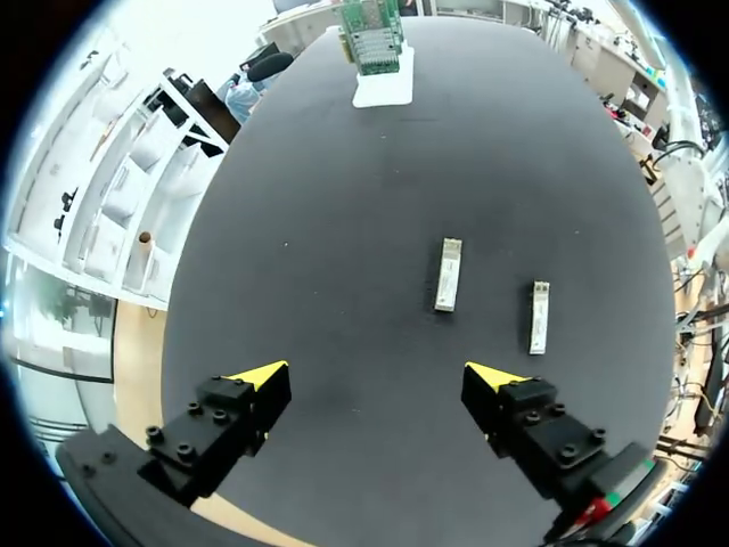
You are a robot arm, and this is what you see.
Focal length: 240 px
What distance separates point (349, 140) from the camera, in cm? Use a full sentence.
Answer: Along the camera's viewing axis, point (349, 140) is 25cm out.
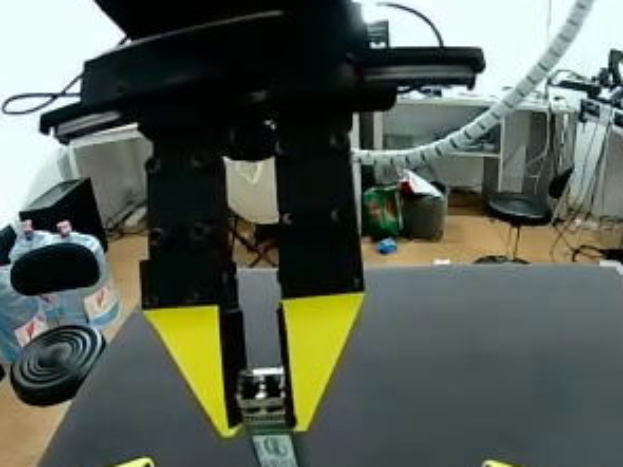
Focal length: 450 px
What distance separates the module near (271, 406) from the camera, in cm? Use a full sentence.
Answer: Along the camera's viewing axis, the module near (271, 406) is 12cm out.
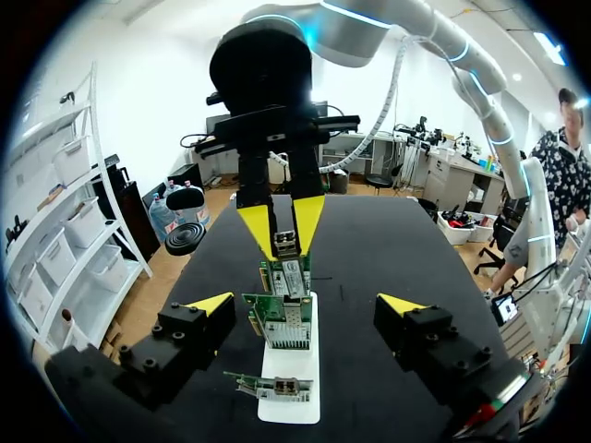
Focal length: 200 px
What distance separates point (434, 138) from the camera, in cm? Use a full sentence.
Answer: Along the camera's viewing axis, point (434, 138) is 159cm out.
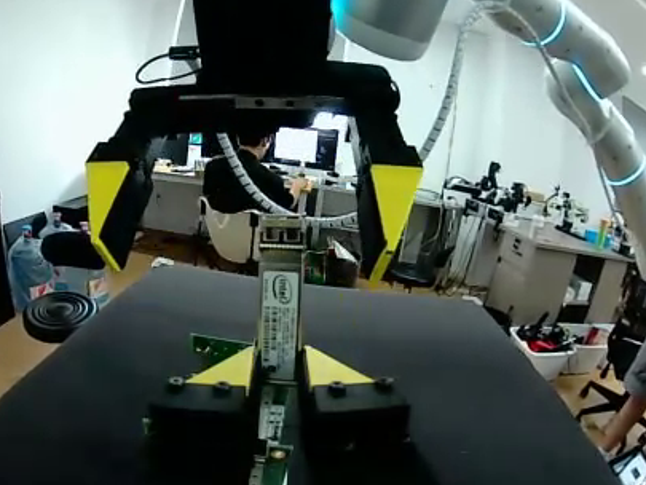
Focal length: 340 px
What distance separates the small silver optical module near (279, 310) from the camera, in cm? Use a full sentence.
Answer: Along the camera's viewing axis, the small silver optical module near (279, 310) is 10cm out.
